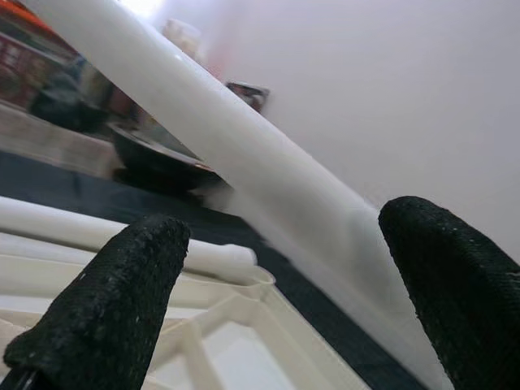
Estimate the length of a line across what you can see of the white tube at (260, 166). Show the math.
Real size ≈ 2.8 cm
Endpoints: (237, 191), (288, 138)
Size in the image = √((288 - 237)² + (191 - 138)²) = 74 px
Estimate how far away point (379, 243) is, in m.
0.104
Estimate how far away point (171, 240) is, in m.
0.090
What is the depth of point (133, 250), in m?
0.071
